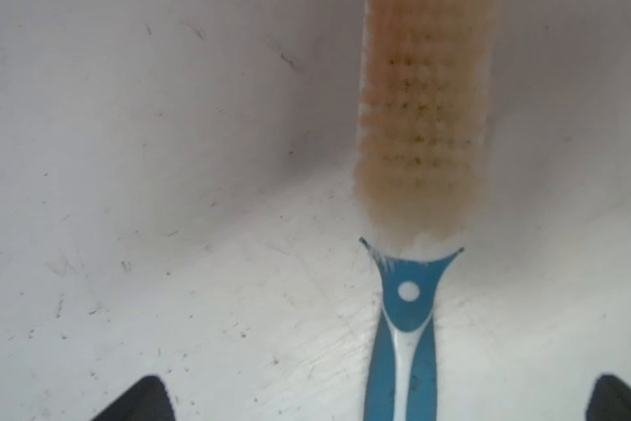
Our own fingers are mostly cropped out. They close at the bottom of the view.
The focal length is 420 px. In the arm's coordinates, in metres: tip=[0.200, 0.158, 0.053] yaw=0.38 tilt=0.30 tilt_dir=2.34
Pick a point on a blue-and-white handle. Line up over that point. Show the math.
Blue-and-white handle: pixel (402, 377)
Going straight down, the gripper lands at: (393, 311)
Error right in the picture ≈ 0.003 m
Error up in the picture ≈ -0.022 m
Picture right, in the arm's axes = (cos(yaw), sin(yaw)) = (cos(0.38), sin(0.38)) = (0.929, 0.371)
Picture up, in the arm's axes = (-sin(yaw), cos(yaw)) = (-0.371, 0.929)
Move = error right · picture right + error up · picture up = 0.003 · (0.929, 0.371) + (-0.022) · (-0.371, 0.929) = (0.011, -0.019) m
Target = tip + move = (0.200, 0.158) + (0.011, -0.019) = (0.211, 0.139) m
Distance to move = √(0.011² + (-0.019)²) = 0.022 m
Lined up before moving (within 0.02 m)? 0.022 ≥ 0.02, so no
